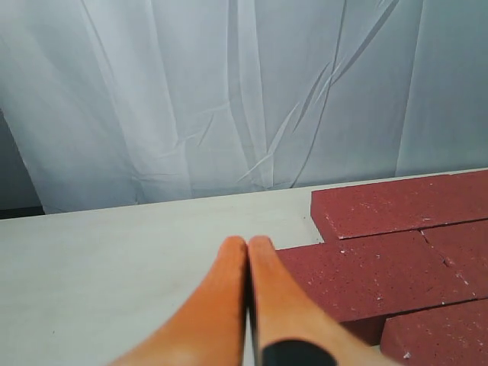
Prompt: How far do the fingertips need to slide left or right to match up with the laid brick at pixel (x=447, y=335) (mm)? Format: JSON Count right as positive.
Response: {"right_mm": 201}

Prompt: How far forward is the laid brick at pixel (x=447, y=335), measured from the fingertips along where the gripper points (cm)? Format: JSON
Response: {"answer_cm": 19.1}

